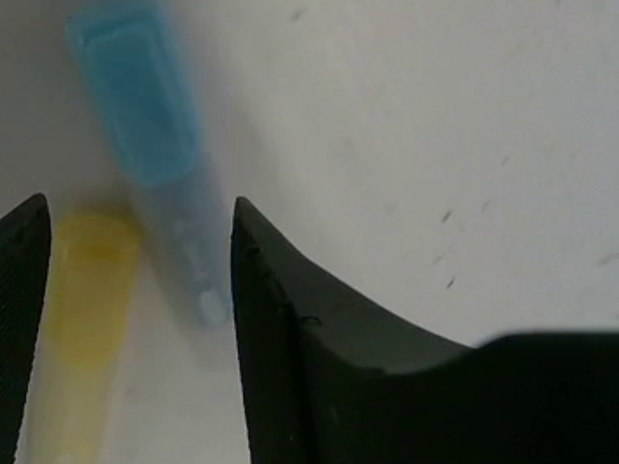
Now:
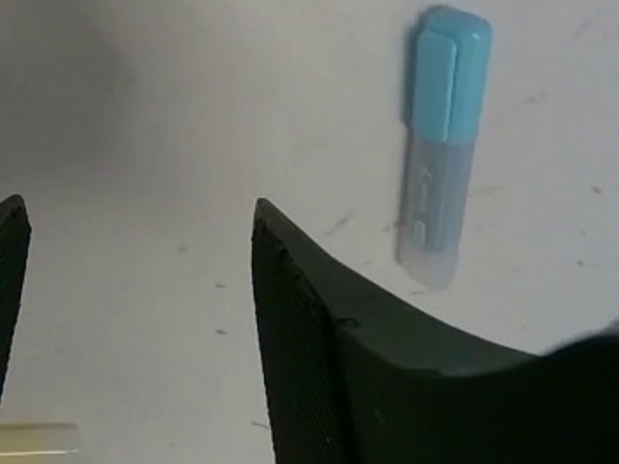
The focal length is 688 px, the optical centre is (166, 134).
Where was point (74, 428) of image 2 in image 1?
[181, 411]
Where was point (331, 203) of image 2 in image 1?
out of view
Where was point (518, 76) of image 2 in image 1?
out of view
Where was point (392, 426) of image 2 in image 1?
on the gripper
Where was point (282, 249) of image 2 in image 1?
on the gripper
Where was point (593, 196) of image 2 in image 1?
out of view
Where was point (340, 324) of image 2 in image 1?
on the gripper
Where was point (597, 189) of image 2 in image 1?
out of view
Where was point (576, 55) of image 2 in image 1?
out of view
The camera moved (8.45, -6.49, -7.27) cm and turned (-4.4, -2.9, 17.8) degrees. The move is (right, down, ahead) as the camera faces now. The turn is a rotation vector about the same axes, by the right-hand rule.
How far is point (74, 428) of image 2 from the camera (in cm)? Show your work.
In image 1: (181, 411)
Lens distortion: small
With the camera's turn undone = (181, 411) rotated by (4.4, 2.9, -17.8) degrees = (289, 331)
Shift in x = 289 − 74 = 215 px
Pixels from centre = 289 − 166 = 123 px
Depth = (focal length × move right − pixels from centre × move ahead) ÷ shift = (688 × 8.45 − 123 × (-7.27)) ÷ 215 = (5813.6 − (-894.21)) ÷ 215 = 6707.81 ÷ 215 = 31.2 cm
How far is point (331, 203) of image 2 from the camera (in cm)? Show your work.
In image 1: out of view, so can't triangulate
Depth by eye ≈ 27.4 cm
